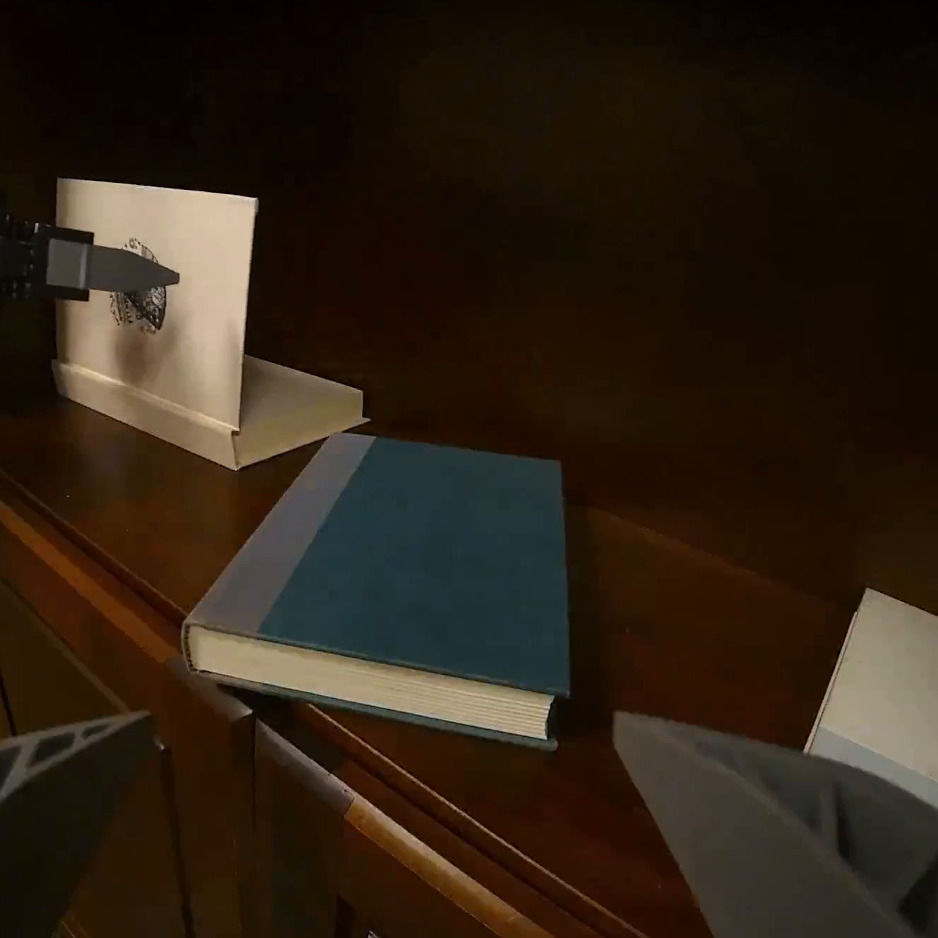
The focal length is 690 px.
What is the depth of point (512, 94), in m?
0.426
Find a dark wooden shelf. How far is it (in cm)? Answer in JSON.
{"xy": [128, 507], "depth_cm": 43.1}
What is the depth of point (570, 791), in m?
0.261
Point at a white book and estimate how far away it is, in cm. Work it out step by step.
Location: (198, 255)
Opposite edges: (207, 459), (210, 192)
Size in pixels = sqrt((210 - 207)^2 + (459 - 192)^2) = 267 px
Real size: about 18.3 cm
Distance = focal length * real size / size in pixels = 690 * 18.3 / 267 = 47.3 cm
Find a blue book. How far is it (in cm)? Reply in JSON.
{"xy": [419, 569], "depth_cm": 33.4}
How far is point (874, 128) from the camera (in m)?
0.305
